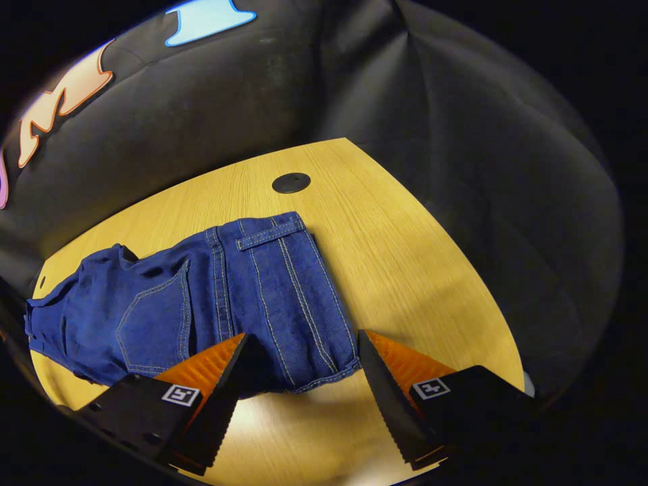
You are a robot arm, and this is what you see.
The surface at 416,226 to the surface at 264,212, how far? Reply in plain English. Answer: Measured in 3D, the distance from the surface at 416,226 to the surface at 264,212 is 17.6 centimeters.
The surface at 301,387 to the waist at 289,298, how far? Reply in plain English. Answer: Measured in 3D, the distance from the surface at 301,387 to the waist at 289,298 is 7.3 centimeters.
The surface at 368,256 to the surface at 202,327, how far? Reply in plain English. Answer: Measured in 3D, the distance from the surface at 368,256 to the surface at 202,327 is 15.5 centimeters.
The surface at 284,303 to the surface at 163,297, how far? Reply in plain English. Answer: Measured in 3D, the distance from the surface at 284,303 to the surface at 163,297 is 11.7 centimeters.
